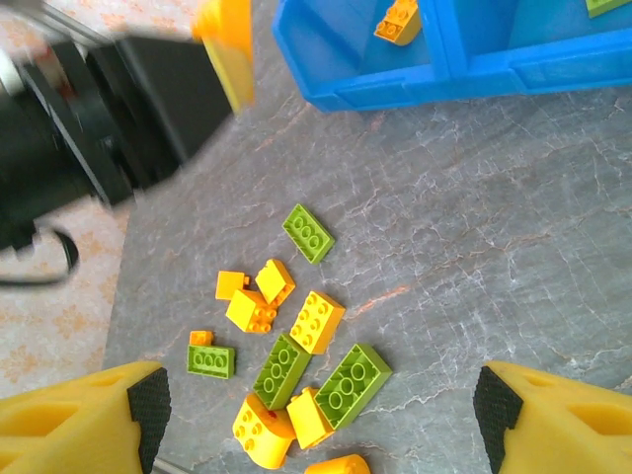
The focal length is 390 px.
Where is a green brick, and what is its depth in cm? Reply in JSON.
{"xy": [362, 372], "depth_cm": 31.5}
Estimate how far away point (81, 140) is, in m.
0.141
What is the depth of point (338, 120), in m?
0.417
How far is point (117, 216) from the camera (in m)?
0.783
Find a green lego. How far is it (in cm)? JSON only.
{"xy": [301, 226], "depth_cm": 39.6}
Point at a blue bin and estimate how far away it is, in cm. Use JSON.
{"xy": [479, 48], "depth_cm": 28.0}
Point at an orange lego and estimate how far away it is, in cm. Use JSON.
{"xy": [264, 432], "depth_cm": 33.0}
